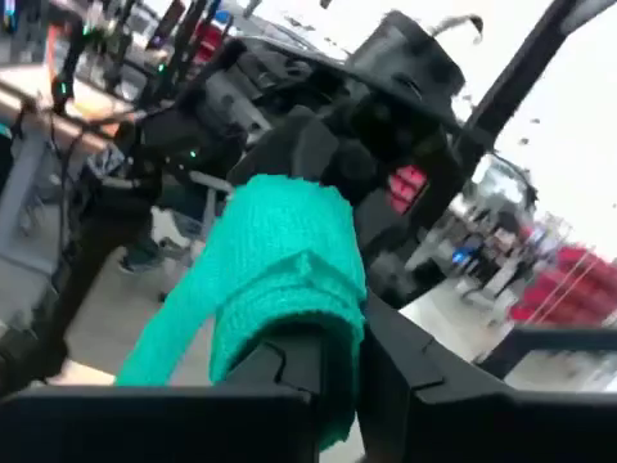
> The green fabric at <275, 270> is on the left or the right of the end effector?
left
